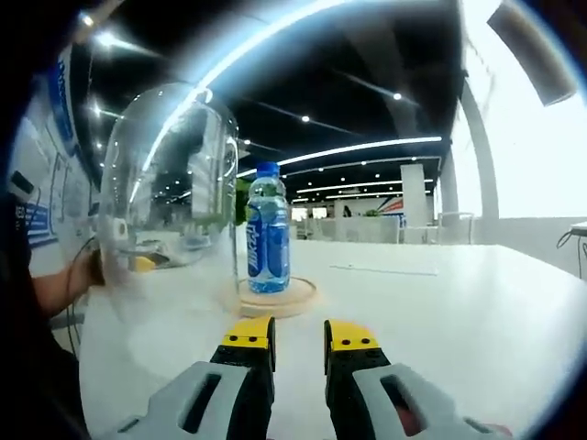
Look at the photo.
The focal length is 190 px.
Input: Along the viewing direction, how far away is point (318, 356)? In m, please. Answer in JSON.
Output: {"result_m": 0.151}
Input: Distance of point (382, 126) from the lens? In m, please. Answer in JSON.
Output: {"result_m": 3.225}
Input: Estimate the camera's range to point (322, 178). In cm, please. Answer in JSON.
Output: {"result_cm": 531.7}
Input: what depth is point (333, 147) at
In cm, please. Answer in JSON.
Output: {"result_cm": 413.2}
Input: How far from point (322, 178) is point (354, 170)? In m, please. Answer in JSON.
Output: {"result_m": 0.952}
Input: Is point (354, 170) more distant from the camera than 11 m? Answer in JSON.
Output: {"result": false}
